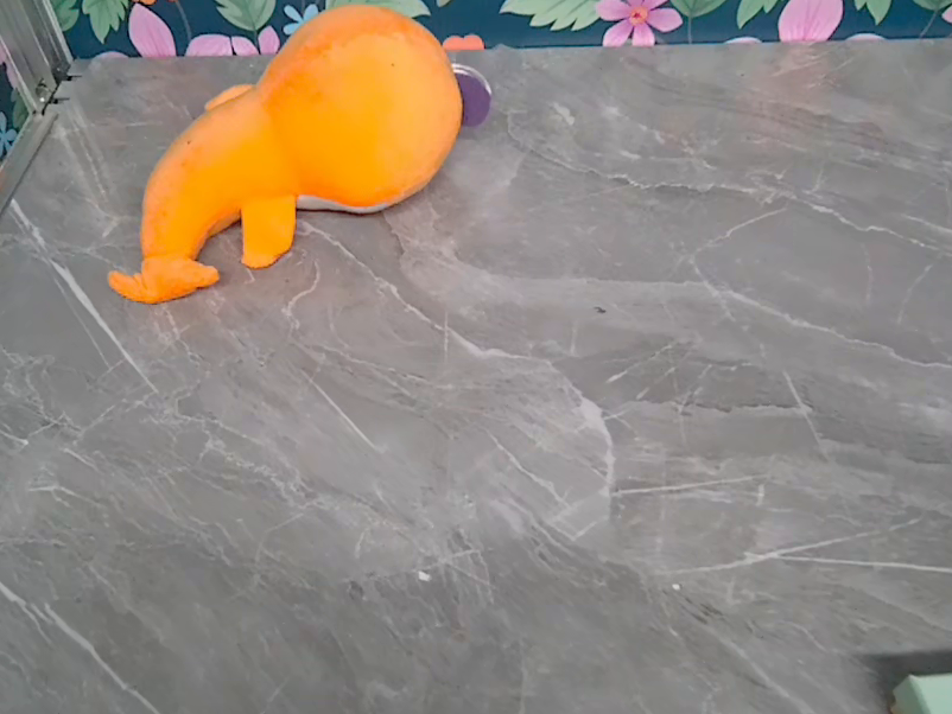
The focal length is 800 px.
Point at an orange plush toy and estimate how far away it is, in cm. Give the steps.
Pixel: (309, 148)
Edge pixels: (142, 216), (450, 63)
Size in pixels = sqrt((450 - 142)^2 + (216 - 63)^2) = 344 px
Physical size ≈ 19.2 cm
Depth = focal length * physical size / size in pixels = 800 * 19.2 / 344 = 44.7 cm
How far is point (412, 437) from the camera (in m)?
0.393
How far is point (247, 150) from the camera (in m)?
0.451
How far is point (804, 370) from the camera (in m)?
0.397
